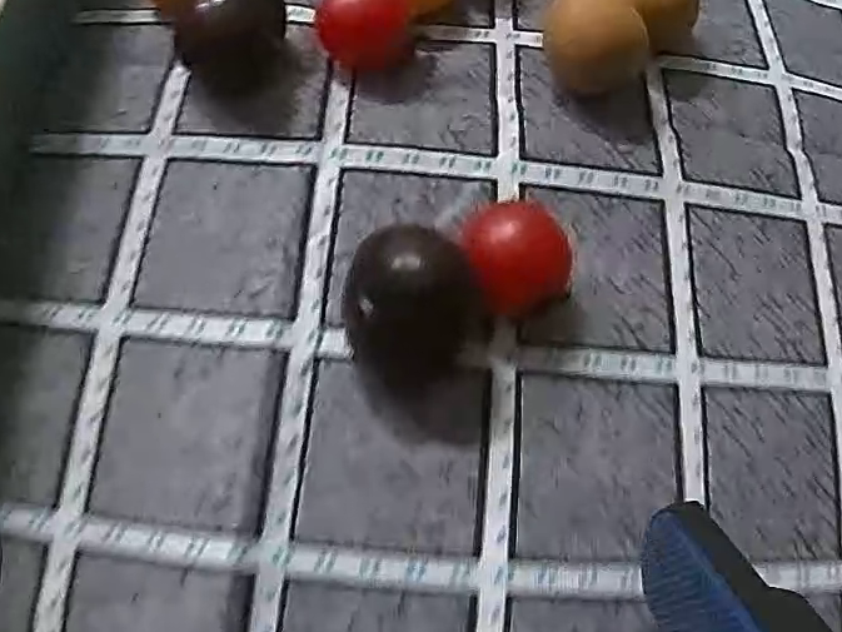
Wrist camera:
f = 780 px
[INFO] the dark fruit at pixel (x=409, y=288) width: 2.3 cm
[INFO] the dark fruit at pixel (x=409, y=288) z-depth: 12.8 cm
